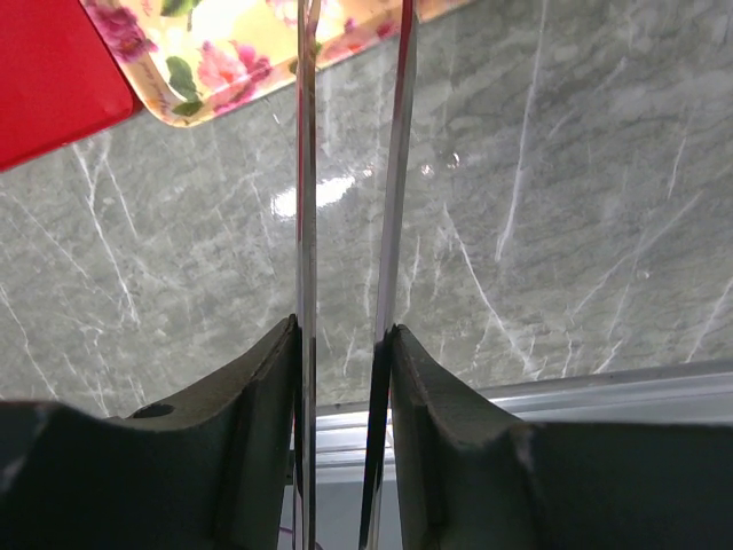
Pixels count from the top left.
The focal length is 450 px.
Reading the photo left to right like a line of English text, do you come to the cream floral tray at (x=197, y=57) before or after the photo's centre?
before
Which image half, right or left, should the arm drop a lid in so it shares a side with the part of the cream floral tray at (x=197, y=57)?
left
